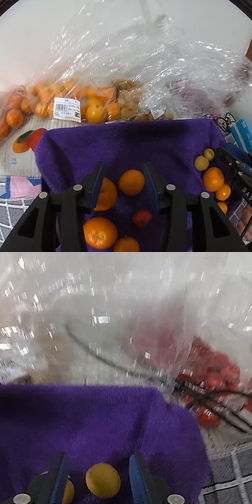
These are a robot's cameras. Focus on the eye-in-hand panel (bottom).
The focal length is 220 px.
Before I pick it up, is the yellow fruit near (103, 480) wider than 0.037 m? (yes/no)
No.
What's the distance to the yellow fruit near (103, 480) from the camera position?
I'd estimate 0.141 m.
